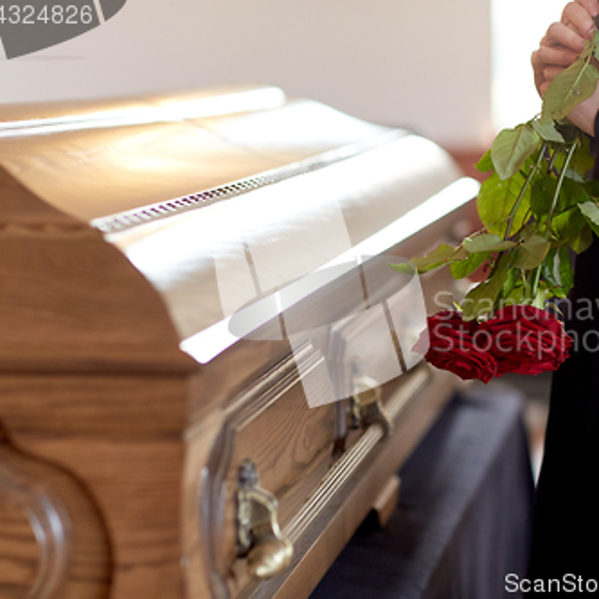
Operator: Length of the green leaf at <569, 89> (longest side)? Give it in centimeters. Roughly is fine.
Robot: Approximately 7 centimetres.
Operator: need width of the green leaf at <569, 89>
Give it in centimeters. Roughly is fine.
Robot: Approximately 4 centimetres.
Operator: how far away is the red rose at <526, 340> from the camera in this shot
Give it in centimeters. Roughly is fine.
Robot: Approximately 102 centimetres.
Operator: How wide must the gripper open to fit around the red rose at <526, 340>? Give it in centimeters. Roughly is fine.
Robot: Approximately 8 centimetres.
